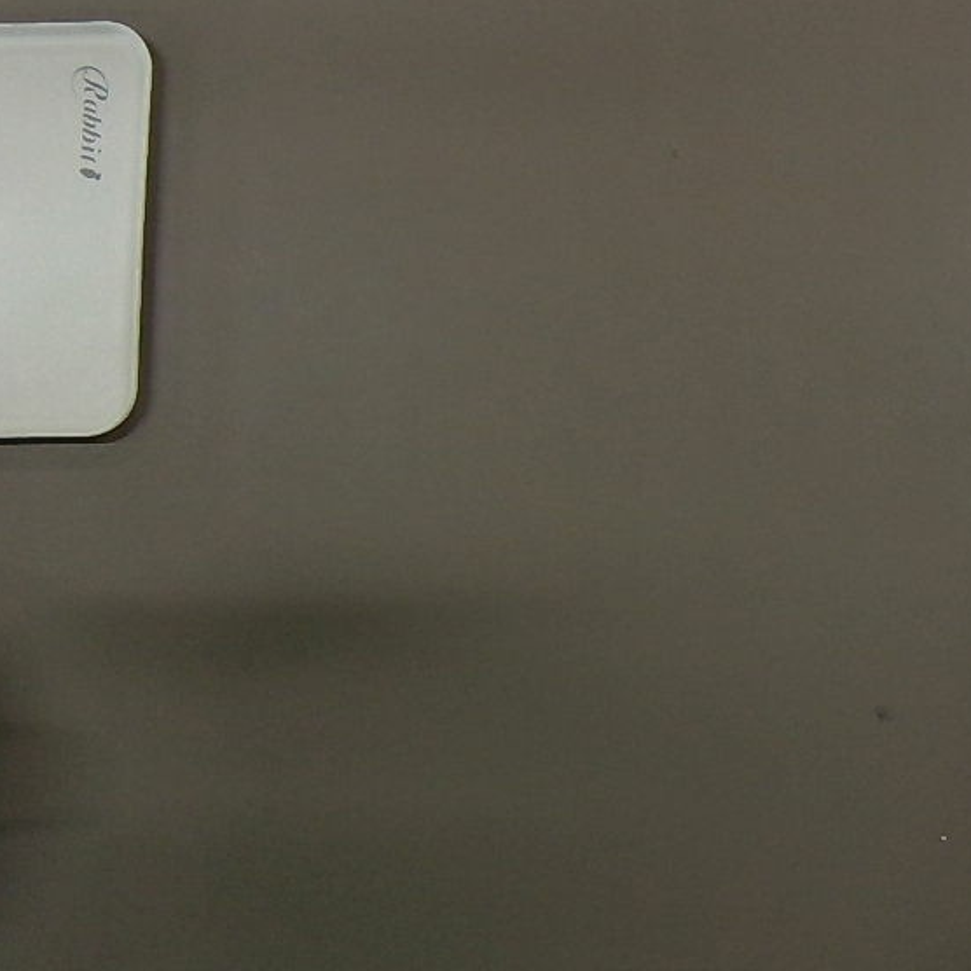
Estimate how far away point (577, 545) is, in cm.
84.8
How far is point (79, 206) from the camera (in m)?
0.872
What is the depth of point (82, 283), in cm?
86.0
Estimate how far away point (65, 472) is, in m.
0.848
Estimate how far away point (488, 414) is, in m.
0.858
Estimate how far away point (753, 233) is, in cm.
87.6
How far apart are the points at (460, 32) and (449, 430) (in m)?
0.298
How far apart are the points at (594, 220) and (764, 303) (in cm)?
13.8
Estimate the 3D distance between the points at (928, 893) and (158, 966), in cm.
52.6
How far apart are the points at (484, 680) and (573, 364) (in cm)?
23.2
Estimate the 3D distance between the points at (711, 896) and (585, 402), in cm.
35.2
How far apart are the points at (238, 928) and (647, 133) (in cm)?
62.7
